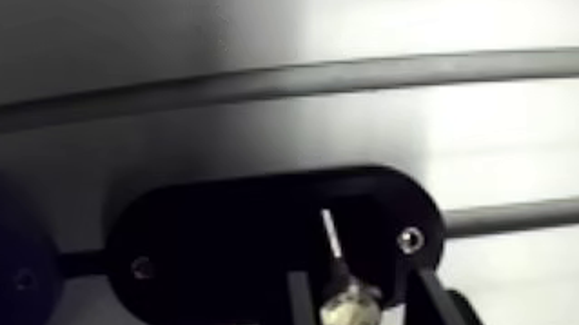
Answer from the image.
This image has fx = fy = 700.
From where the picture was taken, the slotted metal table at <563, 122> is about 21.6 centimetres away.
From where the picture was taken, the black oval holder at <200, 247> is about 20.7 centimetres away.
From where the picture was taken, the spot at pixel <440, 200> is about 21.8 centimetres away.
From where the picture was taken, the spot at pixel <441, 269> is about 22.2 centimetres away.
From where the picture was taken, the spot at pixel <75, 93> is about 20.4 centimetres away.
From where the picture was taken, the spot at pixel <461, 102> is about 21.2 centimetres away.
